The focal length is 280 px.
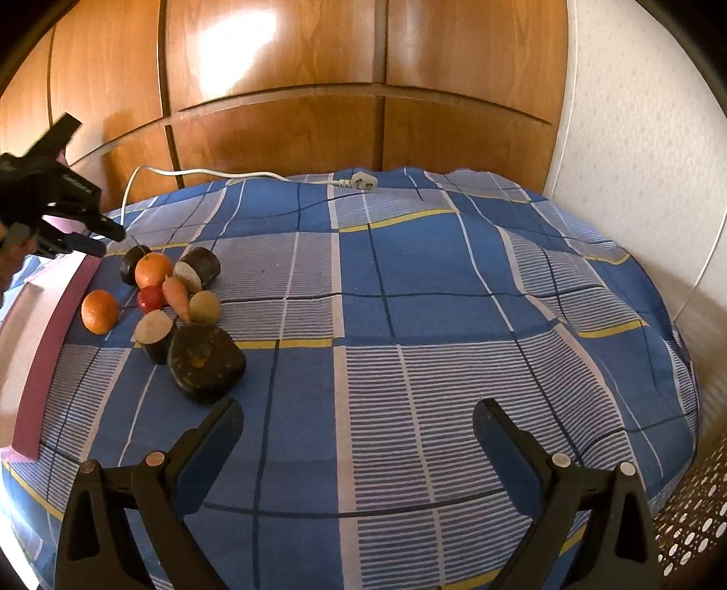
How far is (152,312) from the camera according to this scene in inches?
6.43

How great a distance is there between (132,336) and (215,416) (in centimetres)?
16.6

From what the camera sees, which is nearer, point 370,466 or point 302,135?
point 370,466

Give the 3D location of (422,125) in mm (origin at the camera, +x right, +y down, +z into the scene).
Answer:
(115, -337, 397)

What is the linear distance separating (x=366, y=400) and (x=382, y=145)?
447mm

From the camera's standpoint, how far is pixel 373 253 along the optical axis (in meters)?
0.257

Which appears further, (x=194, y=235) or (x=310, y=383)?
(x=194, y=235)

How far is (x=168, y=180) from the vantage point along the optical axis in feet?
1.344

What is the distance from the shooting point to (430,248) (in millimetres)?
260

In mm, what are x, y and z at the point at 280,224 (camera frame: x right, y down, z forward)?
(-89, -107, 302)

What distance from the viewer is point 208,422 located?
8.0 centimetres

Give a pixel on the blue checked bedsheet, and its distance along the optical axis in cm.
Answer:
(409, 295), 21.7 cm

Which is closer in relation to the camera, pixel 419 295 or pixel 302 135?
pixel 419 295

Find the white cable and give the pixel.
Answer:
[218, 174]

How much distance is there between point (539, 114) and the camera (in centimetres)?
35.7

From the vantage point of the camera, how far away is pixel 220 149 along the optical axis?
0.393 meters

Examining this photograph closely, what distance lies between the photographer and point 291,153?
42.1 centimetres

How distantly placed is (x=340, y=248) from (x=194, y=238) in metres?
0.182

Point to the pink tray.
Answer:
(55, 345)

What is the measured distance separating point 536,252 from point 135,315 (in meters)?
0.381
